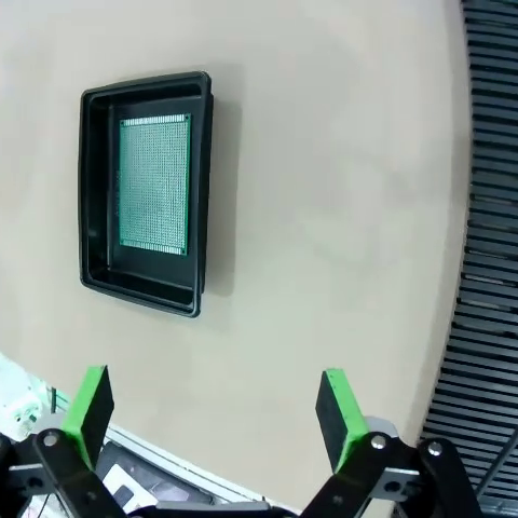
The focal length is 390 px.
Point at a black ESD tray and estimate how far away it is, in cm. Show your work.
Location: (164, 281)
Endpoints: (139, 304), (147, 79)
Size in the image = √((147 - 139)² + (304 - 79)²) = 225 px
Physical size ≈ 18.9 cm
Depth = focal length · physical size / size in the image = 390 · 18.9 / 225 = 32.8 cm
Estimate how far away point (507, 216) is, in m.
0.178
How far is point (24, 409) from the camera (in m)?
0.770
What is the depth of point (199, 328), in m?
0.340
